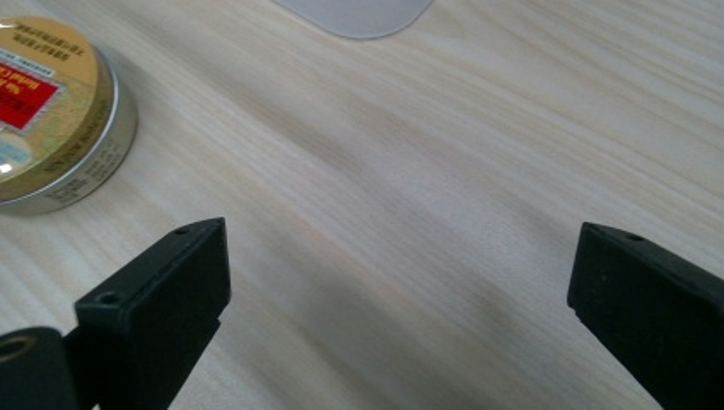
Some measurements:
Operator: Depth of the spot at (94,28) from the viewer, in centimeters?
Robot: 16 centimeters.
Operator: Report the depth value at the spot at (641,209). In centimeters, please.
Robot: 13 centimeters.
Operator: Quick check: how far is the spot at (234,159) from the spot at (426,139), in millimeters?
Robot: 72 millimeters.
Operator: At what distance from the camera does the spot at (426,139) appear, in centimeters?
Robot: 14 centimeters.
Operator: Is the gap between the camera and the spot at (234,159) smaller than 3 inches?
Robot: Nope.
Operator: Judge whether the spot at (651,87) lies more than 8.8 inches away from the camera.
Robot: Nope.
